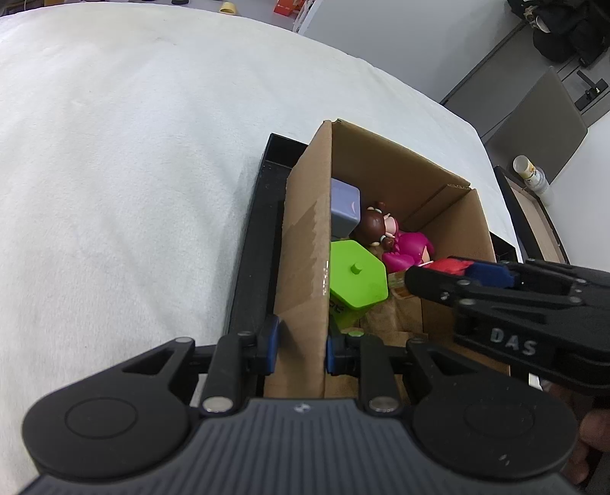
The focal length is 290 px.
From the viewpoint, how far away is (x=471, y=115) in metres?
1.144

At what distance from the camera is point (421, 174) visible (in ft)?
0.726

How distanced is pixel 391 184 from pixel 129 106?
0.923 ft

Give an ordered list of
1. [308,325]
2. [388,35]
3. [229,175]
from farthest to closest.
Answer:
[388,35] → [229,175] → [308,325]

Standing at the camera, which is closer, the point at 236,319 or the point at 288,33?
the point at 236,319

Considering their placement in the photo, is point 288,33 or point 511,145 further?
point 511,145

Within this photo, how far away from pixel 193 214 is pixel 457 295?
196mm

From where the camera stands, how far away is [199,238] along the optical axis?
0.213 m

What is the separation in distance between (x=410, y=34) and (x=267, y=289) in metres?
1.543

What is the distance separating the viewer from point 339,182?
8.81 inches

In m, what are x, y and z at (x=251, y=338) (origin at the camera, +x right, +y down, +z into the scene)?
(-0.020, 0.034, 0.111)

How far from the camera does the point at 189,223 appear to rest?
214 millimetres

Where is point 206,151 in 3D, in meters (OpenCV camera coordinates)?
(-0.091, -0.099, 0.248)

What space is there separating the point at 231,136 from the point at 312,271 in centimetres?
19.4

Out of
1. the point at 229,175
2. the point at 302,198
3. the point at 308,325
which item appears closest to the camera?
the point at 308,325

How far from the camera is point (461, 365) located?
70 mm

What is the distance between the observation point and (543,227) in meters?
0.673

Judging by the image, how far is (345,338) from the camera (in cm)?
11.4

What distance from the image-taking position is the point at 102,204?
0.618 ft

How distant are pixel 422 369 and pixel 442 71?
1.724m

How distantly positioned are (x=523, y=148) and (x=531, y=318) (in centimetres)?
88.4

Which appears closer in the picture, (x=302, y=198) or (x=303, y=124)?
(x=302, y=198)

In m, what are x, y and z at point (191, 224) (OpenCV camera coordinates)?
(-0.087, -0.025, 0.215)
